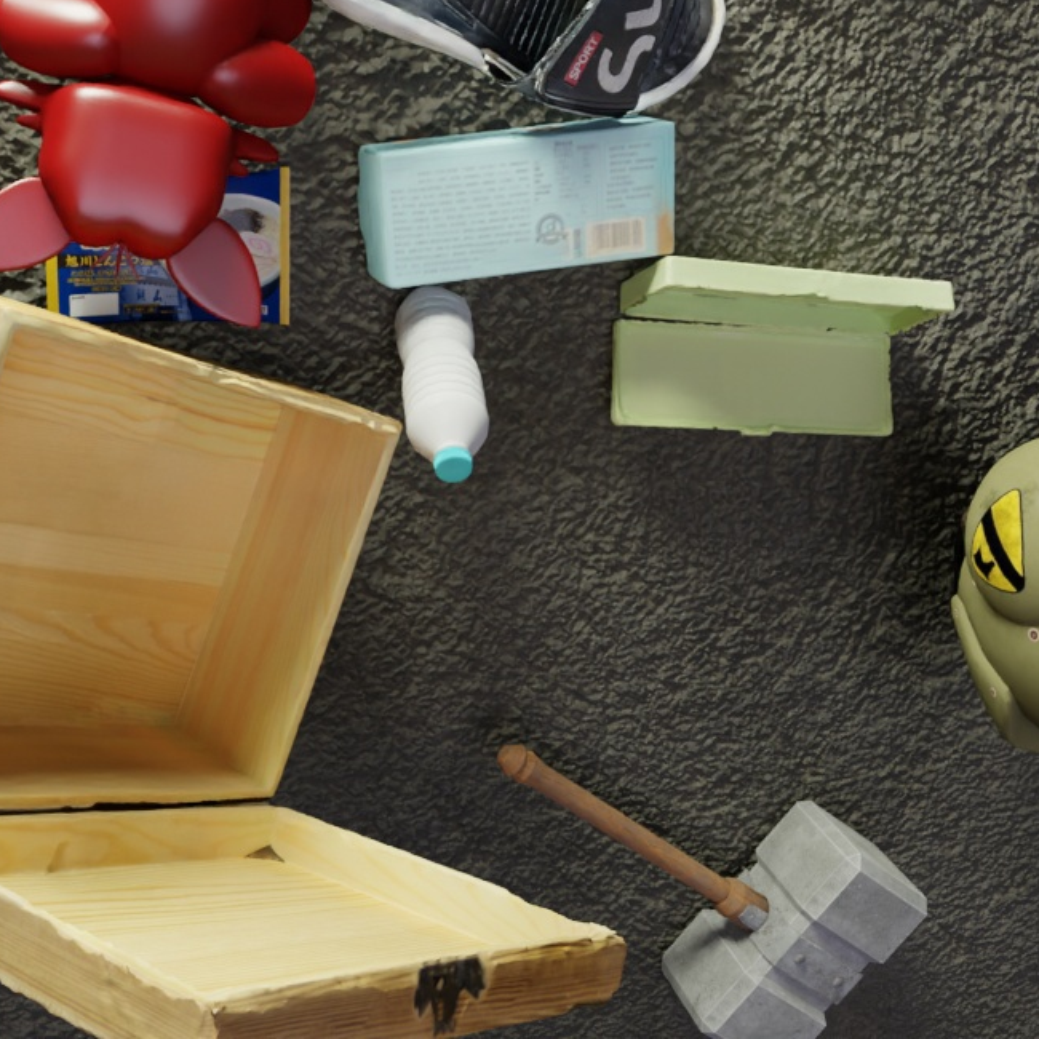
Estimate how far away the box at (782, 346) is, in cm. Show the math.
Endpoints: (620, 286), (954, 307)
Physical size ≈ 19.8 cm
Size in the image = sqrt((954 - 620)^2 + (307 - 286)^2) = 335 px
Focal length ≈ 1470 px
Depth = focal length * physical size / size in the image = 1470 * 19.8 / 335 = 86.9 cm
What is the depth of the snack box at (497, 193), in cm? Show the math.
Endpoints: (359, 218), (674, 185)
Physical size ≈ 17.8 cm
Size in the image = sqrt((674 - 359)^2 + (218 - 185)^2) = 317 px
Depth = focal length * physical size / size in the image = 1470 * 17.8 / 317 = 82.5 cm
